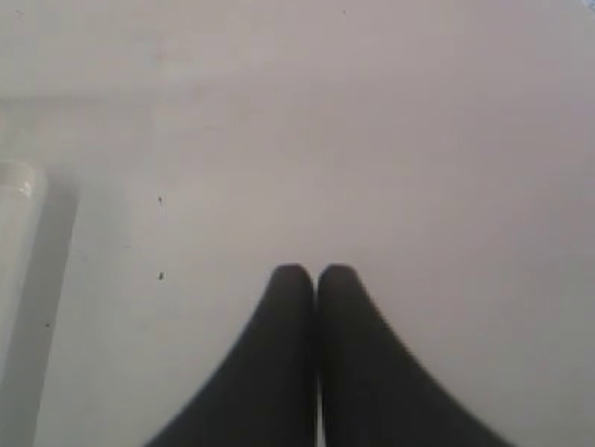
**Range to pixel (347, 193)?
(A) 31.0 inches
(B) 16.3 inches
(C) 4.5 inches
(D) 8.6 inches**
(B)

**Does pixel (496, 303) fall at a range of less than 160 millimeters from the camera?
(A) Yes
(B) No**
(B)

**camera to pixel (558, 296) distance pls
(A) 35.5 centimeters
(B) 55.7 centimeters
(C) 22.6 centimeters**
(A)

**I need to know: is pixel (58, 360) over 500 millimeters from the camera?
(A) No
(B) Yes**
(A)

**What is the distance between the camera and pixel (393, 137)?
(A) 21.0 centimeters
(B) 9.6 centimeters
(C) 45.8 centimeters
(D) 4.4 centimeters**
(C)

